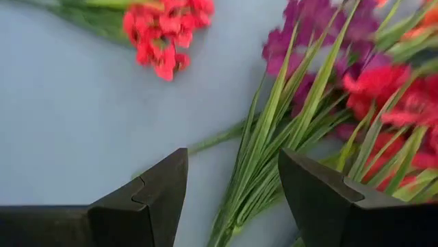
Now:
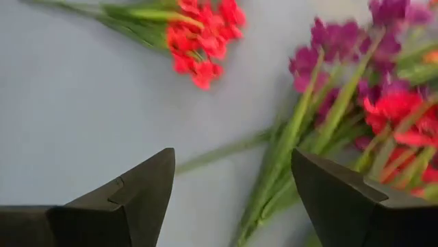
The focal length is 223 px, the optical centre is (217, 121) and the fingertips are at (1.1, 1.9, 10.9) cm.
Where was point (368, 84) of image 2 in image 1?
[347, 63]
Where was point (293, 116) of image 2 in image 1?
[269, 104]
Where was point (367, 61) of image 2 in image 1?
[343, 35]
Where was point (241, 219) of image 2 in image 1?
[214, 228]
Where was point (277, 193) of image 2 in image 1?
[253, 195]
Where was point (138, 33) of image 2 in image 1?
[95, 22]
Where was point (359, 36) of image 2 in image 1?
[333, 13]
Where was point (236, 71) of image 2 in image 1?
[205, 60]
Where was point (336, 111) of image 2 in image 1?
[315, 93]
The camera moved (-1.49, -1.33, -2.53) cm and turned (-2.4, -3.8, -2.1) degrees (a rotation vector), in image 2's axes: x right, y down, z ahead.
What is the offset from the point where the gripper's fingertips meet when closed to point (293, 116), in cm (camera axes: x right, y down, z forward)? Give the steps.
Match in image 1: (269, 104)
Lens distortion: small
Without the rotation = (269, 104) rotated by (2.4, 3.8, 2.1) degrees = (286, 96)
Parallax in y = 96 - 116 = -20 px
Pixels from centre = 96 - 121 = -25 px
Depth = (focal length · move down - pixels from centre · move ahead) / parallax = (223 · (-1.33) - (-25) · (-2.53)) / (-20) = (-296.59 - 63.25) / (-20) = -359.84 / (-20) = 18.0 cm
Right of the camera = (x - centre x) · depth / focal length = (293 - 217) · 18.0 / 223 = 6.1 cm
Down from the camera = (y - centre y) · depth / focal length = (116 - 121) · 18.0 / 223 = -0.4 cm
From the fingertips = (right, down, depth) - fingertips = (6.1, -0.4, 18.0) - (1.1, 1.9, 10.9) = (5.0, -2.3, 7.1) cm
Between the fingers? no
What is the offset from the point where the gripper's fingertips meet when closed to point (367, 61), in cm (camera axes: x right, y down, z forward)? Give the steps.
Match in image 1: (343, 35)
Lens distortion: small
Without the rotation = (343, 35) rotated by (2.4, 3.8, 2.1) degrees = (369, 25)
Parallax in y = 25 - 61 = -36 px
Pixels from centre = 25 - 121 = -96 px
Depth = (focal length · move down - pixels from centre · move ahead) / parallax = (223 · (-1.33) - (-96) · (-2.53)) / (-36) = (-296.59 - 242.88) / (-36) = -539.47 / (-36) = 15.0 cm
Right of the camera = (x - centre x) · depth / focal length = (367 - 217) · 15.0 / 223 = 10.1 cm
Down from the camera = (y - centre y) · depth / focal length = (61 - 121) · 15.0 / 223 = -4.0 cm
From the fingertips = (right, down, depth) - fingertips = (10.1, -4.0, 15.0) - (1.1, 1.9, 10.9) = (9.0, -5.9, 4.1) cm
Between the fingers? no
